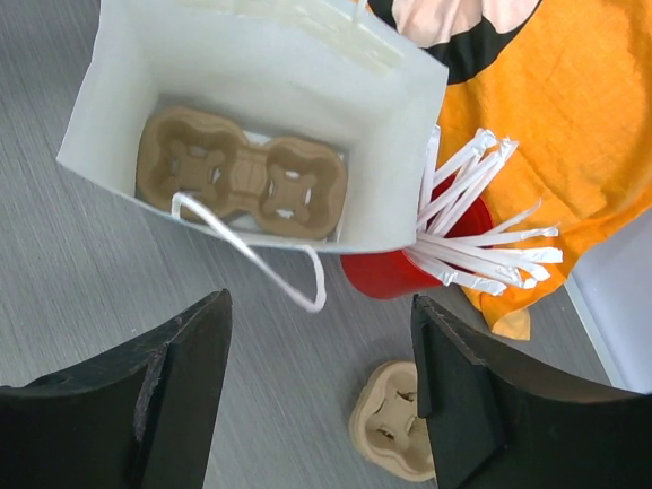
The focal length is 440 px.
What's the distance from my viewpoint to the spot at pixel (469, 463)? -> 8.7 cm
depth of the spot at pixel (634, 175) -> 40.4 cm
From this vantage point, how far off is the spot at pixel (140, 428)? -> 7.7 cm
Work out how far the spot at pixel (113, 206) is from the camera's viewpoint. -> 47.7 cm
More than 30 cm between the camera and the spot at pixel (96, 265)? True or false? -> true
From where this photo was taken, how far away is the spot at pixel (164, 232)? -> 48.4 cm
What's the distance from my viewpoint to the spot at pixel (50, 328)? -> 43.5 cm
